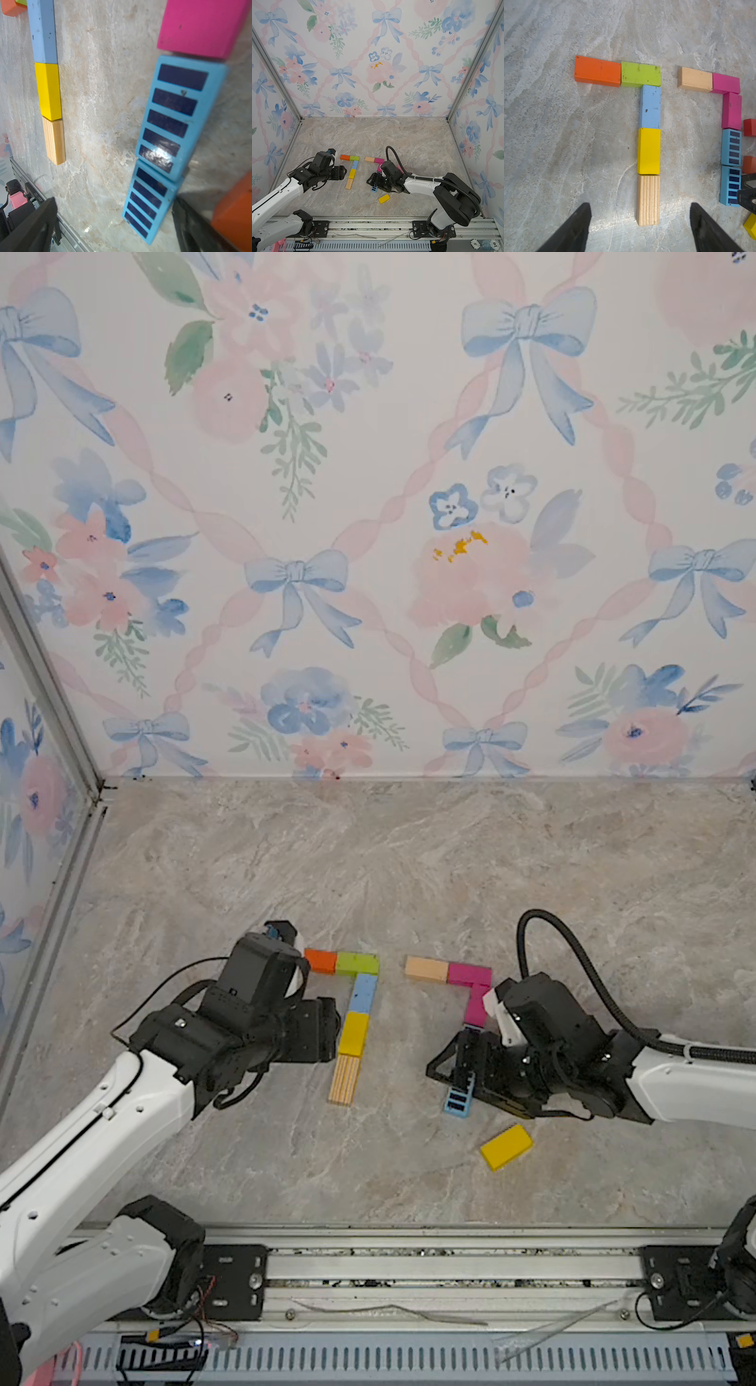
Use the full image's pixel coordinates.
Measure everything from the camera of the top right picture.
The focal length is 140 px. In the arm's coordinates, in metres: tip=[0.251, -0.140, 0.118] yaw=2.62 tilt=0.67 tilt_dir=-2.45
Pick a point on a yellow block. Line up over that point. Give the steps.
Yellow block: pixel (649, 150)
Where the gripper would land: (620, 178)
Error right in the picture ≈ 0.037 m
Error up in the picture ≈ 0.036 m
Picture right, in the arm's axes = (cos(yaw), sin(yaw)) = (cos(2.62), sin(2.62)) = (-0.867, 0.498)
Picture up, in the arm's axes = (-sin(yaw), cos(yaw)) = (-0.498, -0.867)
Move = error right * picture right + error up * picture up = 0.037 * (-0.867, 0.498) + 0.036 * (-0.498, -0.867) = (-0.050, -0.013) m
Goal = tip + move = (0.251, -0.140) + (-0.050, -0.013) = (0.201, -0.153) m
Length of the move = sqrt((-0.050)^2 + (-0.013)^2) = 0.052 m
Lined up already (within 0.02 m)? 0.052 >= 0.02, so no
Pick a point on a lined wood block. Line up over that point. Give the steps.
Lined wood block: pixel (648, 199)
Where the gripper would land: (620, 178)
Error right in the picture ≈ 0.036 m
Error up in the picture ≈ -0.025 m
Picture right, in the arm's axes = (cos(yaw), sin(yaw)) = (cos(2.62), sin(2.62)) = (-0.867, 0.498)
Picture up, in the arm's axes = (-sin(yaw), cos(yaw)) = (-0.498, -0.867)
Move = error right * picture right + error up * picture up = 0.036 * (-0.867, 0.498) + (-0.025) * (-0.498, -0.867) = (-0.019, 0.040) m
Goal = tip + move = (0.251, -0.140) + (-0.019, 0.040) = (0.232, -0.100) m
Length of the move = sqrt((-0.019)^2 + 0.040^2) = 0.044 m
Lined up already (within 0.02 m)? 0.044 >= 0.02, so no
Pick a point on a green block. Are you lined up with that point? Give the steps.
Green block: pixel (641, 74)
Where the gripper would land: (620, 178)
Error right in the picture ≈ 0.025 m
Error up in the picture ≈ 0.141 m
Picture right, in the arm's axes = (cos(yaw), sin(yaw)) = (cos(2.62), sin(2.62)) = (-0.867, 0.498)
Picture up, in the arm's axes = (-sin(yaw), cos(yaw)) = (-0.498, -0.867)
Move = error right * picture right + error up * picture up = 0.025 * (-0.867, 0.498) + 0.141 * (-0.498, -0.867) = (-0.092, -0.110) m
Goal = tip + move = (0.251, -0.140) + (-0.092, -0.110) = (0.159, -0.250) m
Length of the move = sqrt((-0.092)^2 + (-0.110)^2) = 0.143 m
Lined up (within 0.02 m)? 0.143 >= 0.02, so no
